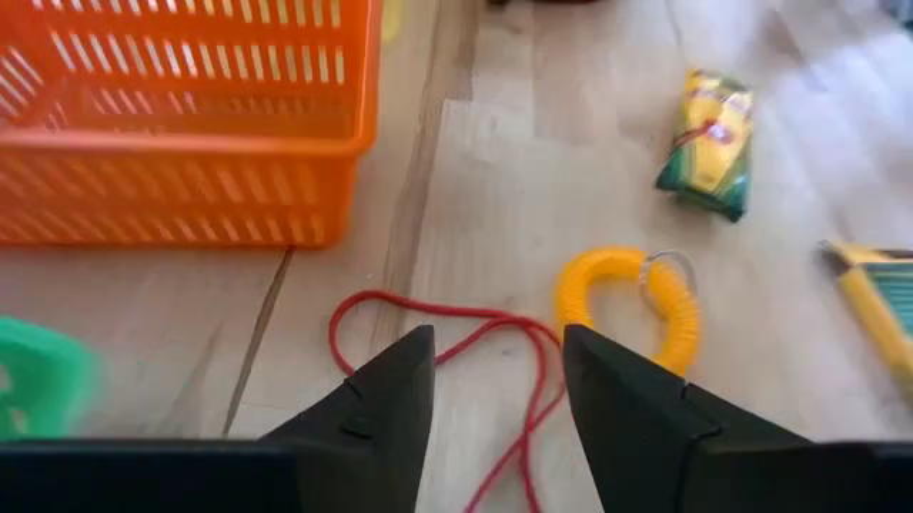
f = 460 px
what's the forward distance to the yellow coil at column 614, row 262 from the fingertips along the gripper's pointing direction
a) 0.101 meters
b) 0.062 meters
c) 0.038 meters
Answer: b
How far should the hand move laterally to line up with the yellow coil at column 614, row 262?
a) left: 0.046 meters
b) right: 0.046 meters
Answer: b
